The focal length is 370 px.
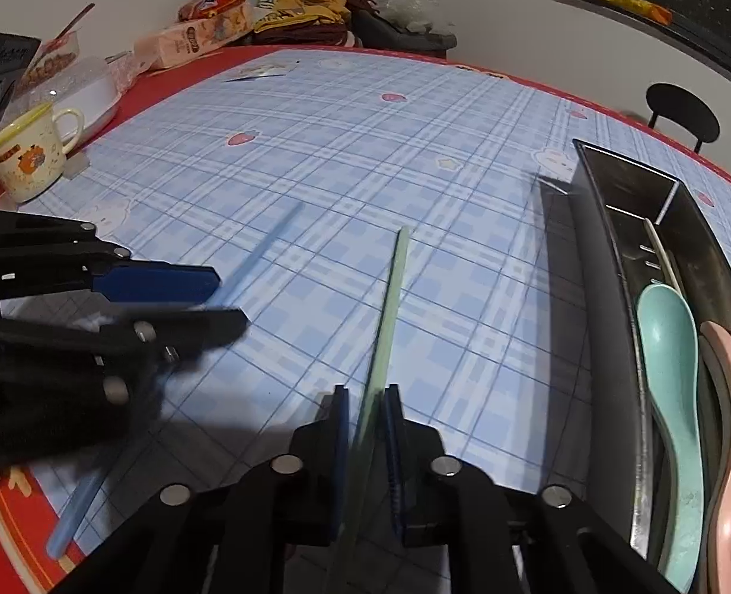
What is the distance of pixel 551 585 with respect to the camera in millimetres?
44

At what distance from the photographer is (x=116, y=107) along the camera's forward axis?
0.372 metres

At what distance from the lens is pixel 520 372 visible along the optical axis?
0.141 meters

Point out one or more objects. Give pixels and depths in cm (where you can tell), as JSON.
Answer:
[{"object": "pale stick", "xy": [662, 258], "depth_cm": 16.2}, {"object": "teal spoon", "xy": [669, 382], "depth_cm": 10.9}, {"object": "black chair", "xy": [683, 112]}, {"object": "steel tray", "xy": [609, 287], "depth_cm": 12.9}, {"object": "yellow-rimmed mug", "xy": [30, 157]}, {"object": "green chopstick", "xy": [386, 316], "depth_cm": 16.0}]

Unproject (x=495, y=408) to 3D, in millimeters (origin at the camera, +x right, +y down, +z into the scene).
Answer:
(51, 43, 131)

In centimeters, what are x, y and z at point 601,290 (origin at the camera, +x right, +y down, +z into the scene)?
(10.7, -0.3, 14.1)

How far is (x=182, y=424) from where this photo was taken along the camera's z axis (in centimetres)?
12.6

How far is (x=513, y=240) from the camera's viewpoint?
0.635ft

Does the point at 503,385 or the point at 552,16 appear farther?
the point at 552,16

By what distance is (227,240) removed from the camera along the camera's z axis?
0.196 metres

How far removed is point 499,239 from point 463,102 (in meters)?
0.229

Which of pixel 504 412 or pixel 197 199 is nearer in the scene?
pixel 504 412

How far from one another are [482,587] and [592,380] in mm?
122

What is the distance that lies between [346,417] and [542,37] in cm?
126.9

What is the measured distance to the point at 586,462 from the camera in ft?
0.371

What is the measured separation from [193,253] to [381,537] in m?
0.171

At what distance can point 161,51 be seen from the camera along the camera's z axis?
20.54 inches

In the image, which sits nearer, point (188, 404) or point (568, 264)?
point (188, 404)
